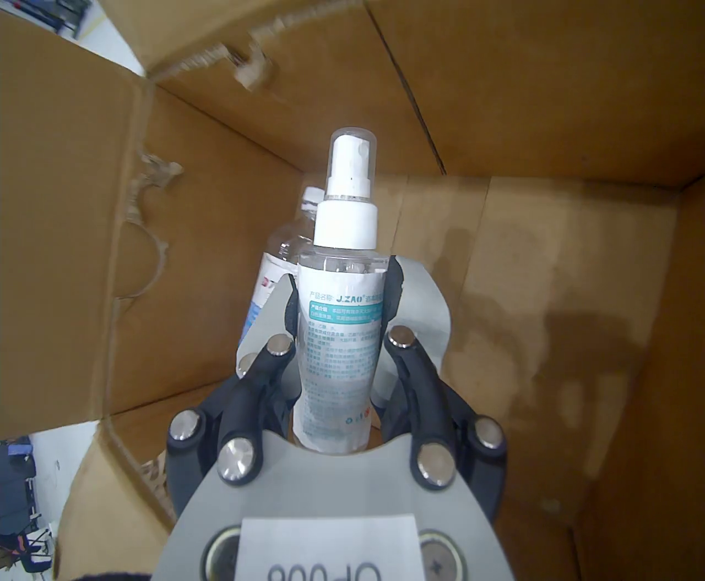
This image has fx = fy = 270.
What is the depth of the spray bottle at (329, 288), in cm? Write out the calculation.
Actual size ~ 3.4 cm
Opposite edges: (298, 286), (382, 294)
Apparent size = sqrt((382 - 298)**2 + (294 - 286)**2) = 84 px
Depth = focal length * actual size / apparent size = 270 * 3.4 / 84 = 10.9 cm
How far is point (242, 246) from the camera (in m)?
0.235
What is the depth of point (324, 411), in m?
0.106
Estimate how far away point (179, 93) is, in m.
0.162
